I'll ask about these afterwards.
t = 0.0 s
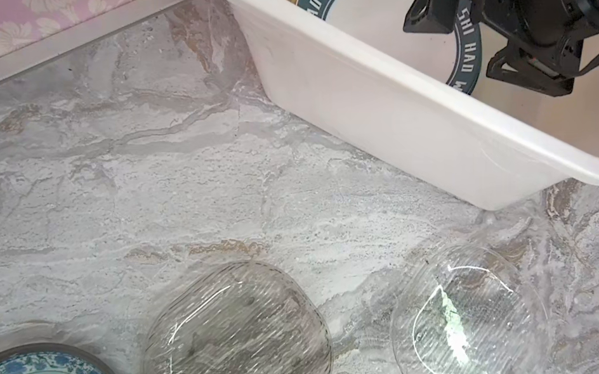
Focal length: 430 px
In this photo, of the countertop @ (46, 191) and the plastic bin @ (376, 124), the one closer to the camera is the plastic bin.
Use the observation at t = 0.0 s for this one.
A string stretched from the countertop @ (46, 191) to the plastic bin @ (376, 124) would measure 301 mm.
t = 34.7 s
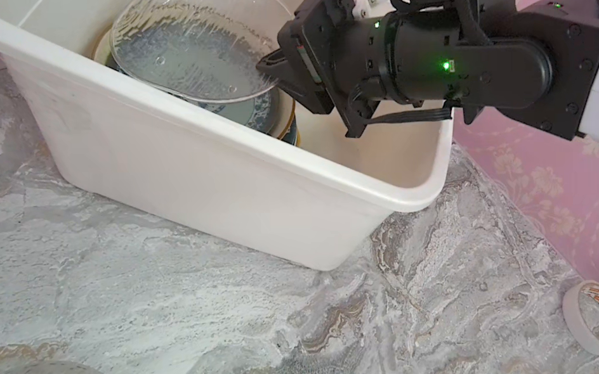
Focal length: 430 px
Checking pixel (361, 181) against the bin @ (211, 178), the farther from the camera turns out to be the bin @ (211, 178).
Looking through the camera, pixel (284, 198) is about 343 mm away.
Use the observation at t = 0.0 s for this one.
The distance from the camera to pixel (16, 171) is 444 mm.
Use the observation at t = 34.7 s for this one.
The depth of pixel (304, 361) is 399 mm.
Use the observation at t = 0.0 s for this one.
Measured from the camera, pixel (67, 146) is 449 mm away.
